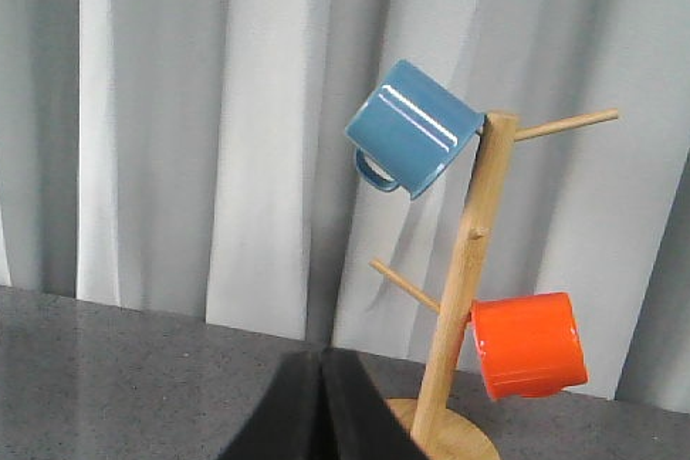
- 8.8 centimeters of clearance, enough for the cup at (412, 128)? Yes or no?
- yes
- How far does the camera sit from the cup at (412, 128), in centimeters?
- approx. 44.1 centimeters
